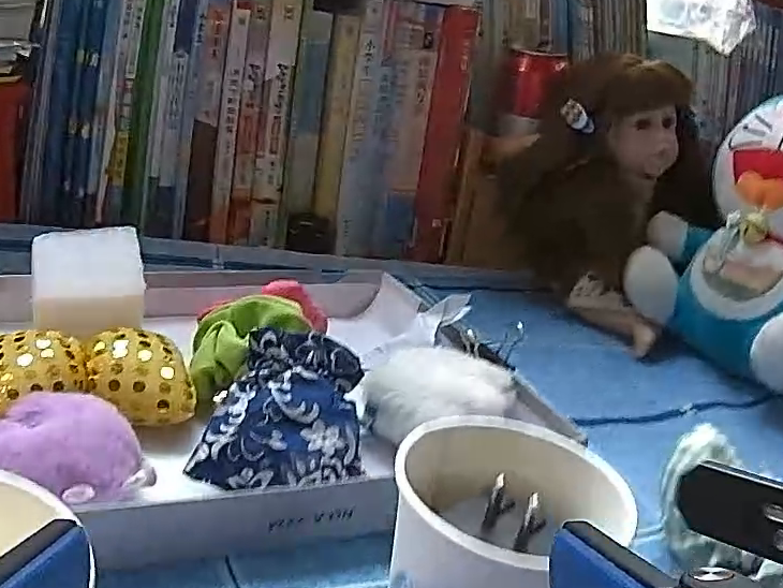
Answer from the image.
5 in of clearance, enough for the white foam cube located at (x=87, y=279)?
Yes
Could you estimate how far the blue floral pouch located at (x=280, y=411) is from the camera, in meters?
Approximately 0.347 m
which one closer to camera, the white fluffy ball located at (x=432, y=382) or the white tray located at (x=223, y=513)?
The white tray
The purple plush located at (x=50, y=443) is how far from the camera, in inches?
Approximately 12.0 in
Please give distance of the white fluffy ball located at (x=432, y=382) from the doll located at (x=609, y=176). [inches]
Approximately 13.1 in
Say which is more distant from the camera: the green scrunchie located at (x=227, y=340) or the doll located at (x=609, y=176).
The doll
